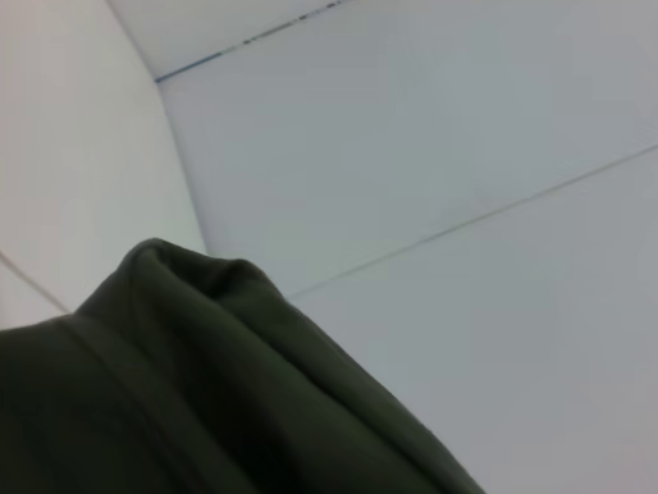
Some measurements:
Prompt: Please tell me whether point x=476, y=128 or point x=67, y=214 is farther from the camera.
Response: point x=476, y=128

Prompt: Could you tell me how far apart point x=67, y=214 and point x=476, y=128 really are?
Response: approximately 18.4 inches

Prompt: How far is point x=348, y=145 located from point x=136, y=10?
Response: approximately 11.8 inches

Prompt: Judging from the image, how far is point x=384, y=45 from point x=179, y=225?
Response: approximately 12.4 inches

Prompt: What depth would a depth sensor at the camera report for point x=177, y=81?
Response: approximately 37.4 inches

